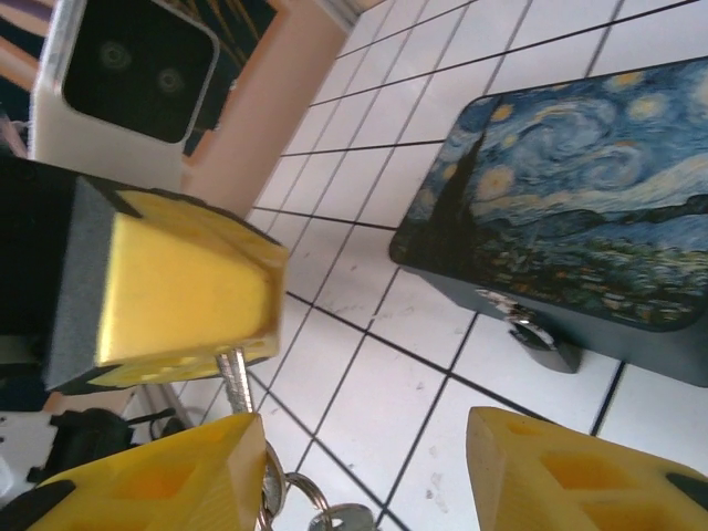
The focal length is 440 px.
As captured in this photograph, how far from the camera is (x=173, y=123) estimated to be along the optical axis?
0.501 feet

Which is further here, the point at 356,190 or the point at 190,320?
the point at 356,190

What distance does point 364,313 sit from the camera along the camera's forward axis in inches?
15.66

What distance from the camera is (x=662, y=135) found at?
0.186m

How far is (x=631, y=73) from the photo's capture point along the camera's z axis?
0.698ft

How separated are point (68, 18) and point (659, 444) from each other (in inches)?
11.15

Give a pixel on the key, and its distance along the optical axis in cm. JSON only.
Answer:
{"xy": [232, 385], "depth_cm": 10.4}

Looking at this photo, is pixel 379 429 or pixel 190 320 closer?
pixel 190 320

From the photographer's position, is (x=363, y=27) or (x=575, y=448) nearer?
(x=575, y=448)

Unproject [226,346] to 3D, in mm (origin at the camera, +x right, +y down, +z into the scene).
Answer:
(-29, 17, 99)

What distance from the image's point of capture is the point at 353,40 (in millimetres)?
743

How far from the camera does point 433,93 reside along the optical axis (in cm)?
48.1

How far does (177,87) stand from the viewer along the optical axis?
0.148m

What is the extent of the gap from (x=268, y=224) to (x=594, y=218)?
51.7cm

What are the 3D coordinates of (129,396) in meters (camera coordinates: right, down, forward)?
(-0.382, 0.216, 0.740)

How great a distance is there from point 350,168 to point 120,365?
1.549ft

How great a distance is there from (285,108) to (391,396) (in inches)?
24.18

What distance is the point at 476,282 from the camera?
0.222 metres
